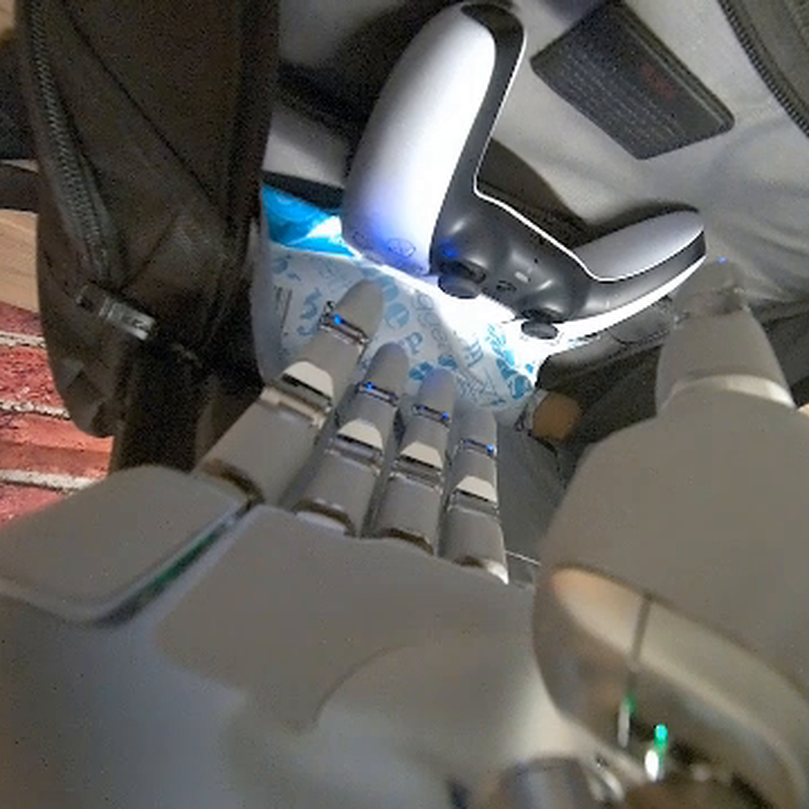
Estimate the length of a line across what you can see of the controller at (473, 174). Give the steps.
Real span ~ 14.0 cm
Endpoints: (387, 82), (611, 322)
Span in pixels = sqrt((611 - 387)**2 + (322 - 82)**2) = 328 px
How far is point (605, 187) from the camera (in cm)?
22.6
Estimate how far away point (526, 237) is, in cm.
20.3
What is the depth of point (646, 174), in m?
0.210
